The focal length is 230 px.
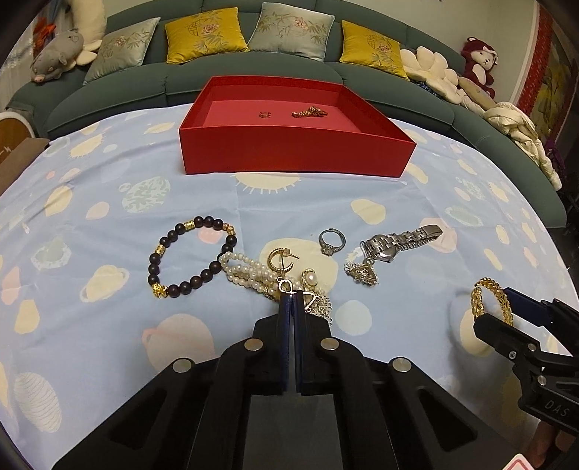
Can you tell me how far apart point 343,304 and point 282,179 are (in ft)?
0.402

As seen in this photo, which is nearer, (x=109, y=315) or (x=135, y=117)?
(x=109, y=315)

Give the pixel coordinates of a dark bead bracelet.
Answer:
(192,257)

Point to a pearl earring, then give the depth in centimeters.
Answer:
(309, 279), 14.5 centimeters

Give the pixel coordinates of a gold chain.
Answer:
[310, 112]

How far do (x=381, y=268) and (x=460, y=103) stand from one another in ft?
6.072

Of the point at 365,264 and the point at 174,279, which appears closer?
the point at 174,279

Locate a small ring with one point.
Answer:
(265,113)

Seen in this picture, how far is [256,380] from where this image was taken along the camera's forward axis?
64 millimetres

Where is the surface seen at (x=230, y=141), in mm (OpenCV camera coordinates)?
(-51, -81, 183)

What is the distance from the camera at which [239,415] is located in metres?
0.046

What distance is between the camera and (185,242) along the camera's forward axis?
15.5 cm

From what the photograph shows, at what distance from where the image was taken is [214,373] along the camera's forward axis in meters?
0.069

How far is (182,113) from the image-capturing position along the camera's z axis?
12.02 inches

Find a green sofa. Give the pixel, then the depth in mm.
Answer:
(292, 67), 755 mm

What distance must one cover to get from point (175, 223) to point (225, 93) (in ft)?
0.977

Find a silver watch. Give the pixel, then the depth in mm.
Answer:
(399, 242), 177 mm

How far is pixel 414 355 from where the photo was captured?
0.119 metres

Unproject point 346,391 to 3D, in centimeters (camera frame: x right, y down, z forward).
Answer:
(1.7, 4.6, 5.5)

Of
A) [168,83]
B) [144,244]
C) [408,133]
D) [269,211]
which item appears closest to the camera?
[144,244]

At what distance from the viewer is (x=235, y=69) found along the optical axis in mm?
700

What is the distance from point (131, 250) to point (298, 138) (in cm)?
16.6

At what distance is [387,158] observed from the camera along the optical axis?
0.731 ft
